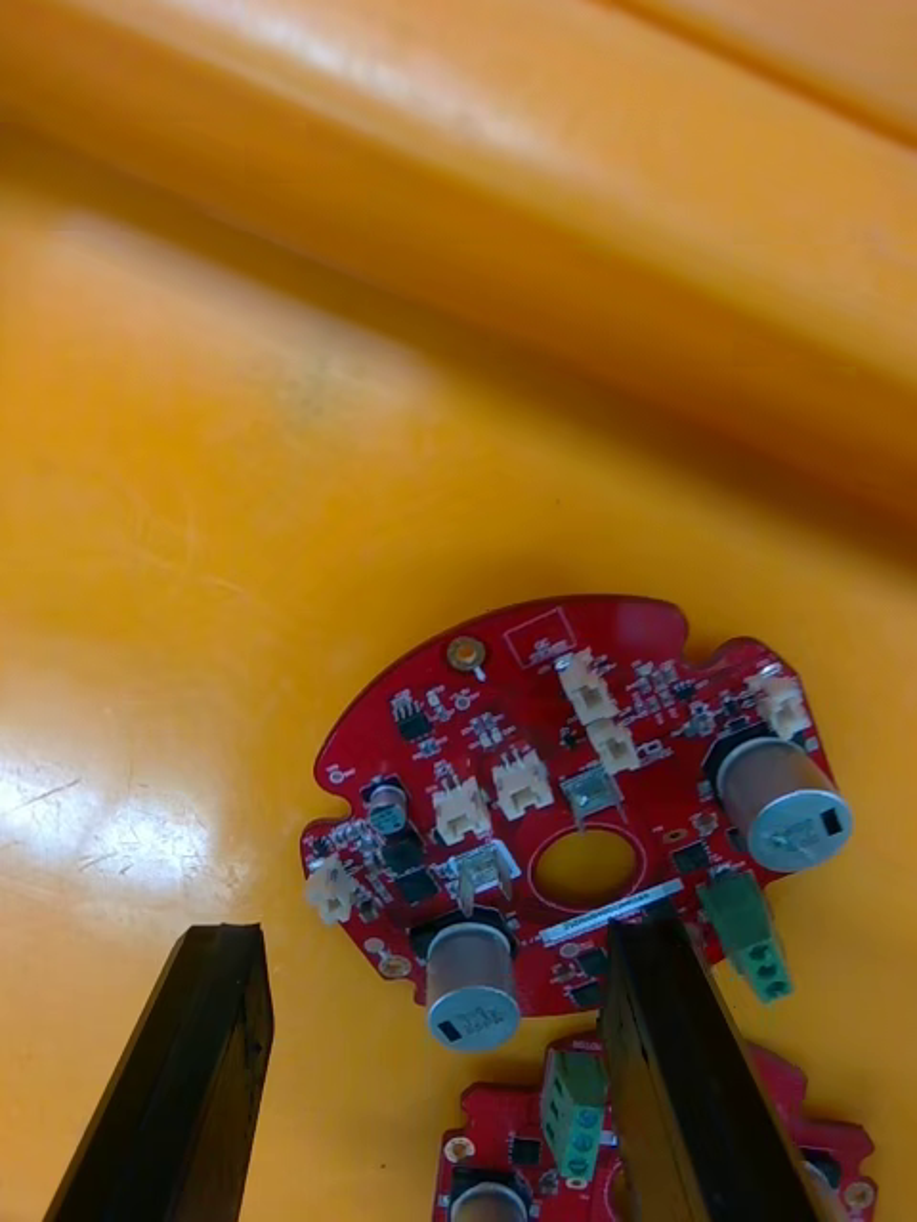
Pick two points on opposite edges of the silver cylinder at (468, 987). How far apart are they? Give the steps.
Physical size ≈ 1.5 cm
Edge pixels: (426, 987), (512, 987)
Size in pixels = 512 - 426 = 86 px
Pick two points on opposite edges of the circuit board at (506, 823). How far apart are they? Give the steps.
Physical size ≈ 8.7 cm
Edge pixels: (311, 898), (809, 708)
Size in pixels = sqrt((809 - 311)^2 + (898 - 708)^2) = 533 px
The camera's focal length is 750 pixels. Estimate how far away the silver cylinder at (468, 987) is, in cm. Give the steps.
Depth = focal length * physical size / size in pixels = 750 * 1.5 / 86 = 13.1 cm
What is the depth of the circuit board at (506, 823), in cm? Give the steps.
Depth = focal length * physical size / size in pixels = 750 * 8.7 / 533 = 12.2 cm
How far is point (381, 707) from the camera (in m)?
0.12
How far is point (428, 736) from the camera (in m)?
0.12
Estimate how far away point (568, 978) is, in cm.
14.6
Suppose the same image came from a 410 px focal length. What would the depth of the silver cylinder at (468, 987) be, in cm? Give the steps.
Depth = focal length * physical size / size in pixels = 410 * 1.5 / 86 = 7.2 cm
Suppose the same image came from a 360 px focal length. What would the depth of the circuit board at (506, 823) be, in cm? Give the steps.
Depth = focal length * physical size / size in pixels = 360 * 8.7 / 533 = 5.9 cm
